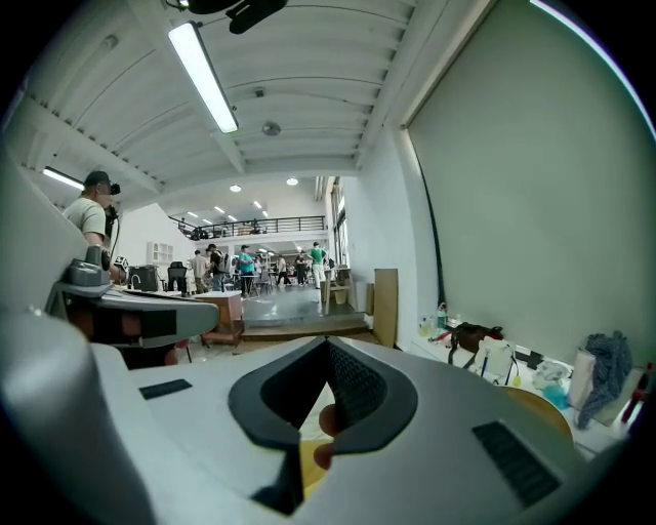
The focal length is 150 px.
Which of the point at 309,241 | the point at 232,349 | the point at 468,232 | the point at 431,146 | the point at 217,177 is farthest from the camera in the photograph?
the point at 309,241

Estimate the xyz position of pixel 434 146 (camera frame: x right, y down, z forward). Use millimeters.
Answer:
(941, -1036, 1023)

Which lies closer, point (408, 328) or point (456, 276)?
point (456, 276)

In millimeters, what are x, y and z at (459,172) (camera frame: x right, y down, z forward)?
(986, -675, 856)

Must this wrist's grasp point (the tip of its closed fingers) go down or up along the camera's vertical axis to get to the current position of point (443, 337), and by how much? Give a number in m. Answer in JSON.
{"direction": "down", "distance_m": 0.537}

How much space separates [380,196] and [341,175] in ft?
3.361

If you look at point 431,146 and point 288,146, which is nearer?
point 431,146

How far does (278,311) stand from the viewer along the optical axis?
269.3 centimetres

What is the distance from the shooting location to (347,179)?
3.116 meters

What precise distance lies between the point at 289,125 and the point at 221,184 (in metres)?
1.486

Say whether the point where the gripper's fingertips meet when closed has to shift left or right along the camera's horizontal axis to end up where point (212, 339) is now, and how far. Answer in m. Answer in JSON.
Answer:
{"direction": "left", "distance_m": 1.661}

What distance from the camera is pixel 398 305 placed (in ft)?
5.104

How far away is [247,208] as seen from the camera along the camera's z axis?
13.823 ft

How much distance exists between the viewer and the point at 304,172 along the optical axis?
88.49 inches

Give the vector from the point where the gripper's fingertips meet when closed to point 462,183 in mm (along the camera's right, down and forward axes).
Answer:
(1003, -644, 751)

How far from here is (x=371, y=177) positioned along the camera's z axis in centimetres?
196.9

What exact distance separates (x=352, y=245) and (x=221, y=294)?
8.374 ft

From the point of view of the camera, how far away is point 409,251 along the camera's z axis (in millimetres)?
1316

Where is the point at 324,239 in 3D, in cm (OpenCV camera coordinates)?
(-10.2, -69.3, 452.8)

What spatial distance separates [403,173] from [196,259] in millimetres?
4931

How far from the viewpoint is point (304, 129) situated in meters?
1.622

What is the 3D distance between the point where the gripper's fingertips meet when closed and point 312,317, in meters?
2.381

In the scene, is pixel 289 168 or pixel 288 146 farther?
pixel 289 168

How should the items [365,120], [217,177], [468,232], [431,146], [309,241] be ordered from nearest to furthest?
[468,232], [431,146], [365,120], [217,177], [309,241]

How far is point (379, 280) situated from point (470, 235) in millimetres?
1246

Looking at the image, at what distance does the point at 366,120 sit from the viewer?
4.940 feet

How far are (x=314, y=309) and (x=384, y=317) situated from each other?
138.6 centimetres
